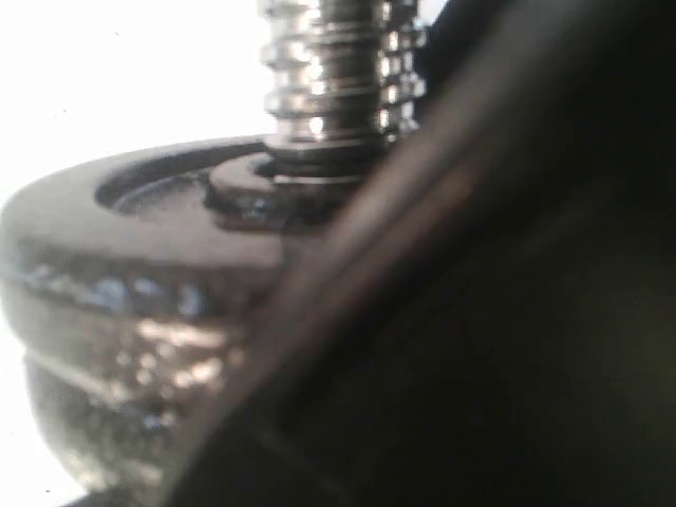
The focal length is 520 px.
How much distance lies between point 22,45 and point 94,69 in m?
0.032

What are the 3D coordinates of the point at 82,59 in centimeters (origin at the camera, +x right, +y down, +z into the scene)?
(-10.2, -6.9, 21.2)

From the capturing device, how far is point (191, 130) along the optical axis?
209mm

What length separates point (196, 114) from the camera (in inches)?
8.29

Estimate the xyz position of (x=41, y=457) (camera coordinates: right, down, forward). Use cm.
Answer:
(-11.4, 8.8, 20.4)

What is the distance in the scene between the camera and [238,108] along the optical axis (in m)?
0.213

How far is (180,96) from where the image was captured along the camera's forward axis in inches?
8.34

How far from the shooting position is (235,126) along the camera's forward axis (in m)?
0.211

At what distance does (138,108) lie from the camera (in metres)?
0.210

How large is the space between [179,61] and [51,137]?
2.30 inches

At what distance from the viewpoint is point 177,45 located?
0.711 feet

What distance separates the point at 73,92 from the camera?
21.0cm

